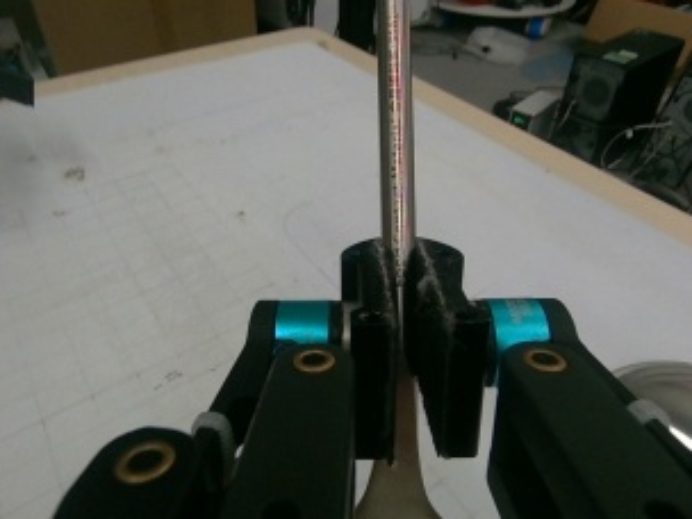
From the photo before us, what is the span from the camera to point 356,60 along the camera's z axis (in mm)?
644

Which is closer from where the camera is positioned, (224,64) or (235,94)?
(235,94)

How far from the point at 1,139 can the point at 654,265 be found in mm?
548

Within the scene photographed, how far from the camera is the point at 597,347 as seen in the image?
10.96 inches

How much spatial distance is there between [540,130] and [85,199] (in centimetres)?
170.1

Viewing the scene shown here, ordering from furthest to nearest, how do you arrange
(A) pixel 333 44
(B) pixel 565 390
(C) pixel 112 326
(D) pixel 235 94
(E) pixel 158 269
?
(A) pixel 333 44
(D) pixel 235 94
(E) pixel 158 269
(C) pixel 112 326
(B) pixel 565 390

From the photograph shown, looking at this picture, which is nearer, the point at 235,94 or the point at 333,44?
the point at 235,94

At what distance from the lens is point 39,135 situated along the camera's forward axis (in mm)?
457

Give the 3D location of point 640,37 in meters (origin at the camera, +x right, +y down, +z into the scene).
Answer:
(0.983, -0.740, 1.646)

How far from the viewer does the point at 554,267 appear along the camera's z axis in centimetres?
32.9

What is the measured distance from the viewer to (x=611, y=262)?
33.4 centimetres

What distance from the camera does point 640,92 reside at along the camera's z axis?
1.59 metres

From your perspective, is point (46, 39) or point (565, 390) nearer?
point (565, 390)

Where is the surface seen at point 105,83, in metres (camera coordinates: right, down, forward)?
(-0.267, -0.196, 0.548)

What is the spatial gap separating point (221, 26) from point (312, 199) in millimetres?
1801

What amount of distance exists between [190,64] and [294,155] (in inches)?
10.09

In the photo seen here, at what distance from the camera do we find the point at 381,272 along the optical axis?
0.09m

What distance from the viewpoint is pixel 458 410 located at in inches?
3.15

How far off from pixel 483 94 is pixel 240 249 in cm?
211.7

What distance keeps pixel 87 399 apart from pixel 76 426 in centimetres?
1.5

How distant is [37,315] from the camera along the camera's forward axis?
0.960ft

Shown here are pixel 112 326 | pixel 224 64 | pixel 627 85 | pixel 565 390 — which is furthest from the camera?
pixel 627 85

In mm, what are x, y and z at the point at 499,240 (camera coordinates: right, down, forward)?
(109, -14, 351)
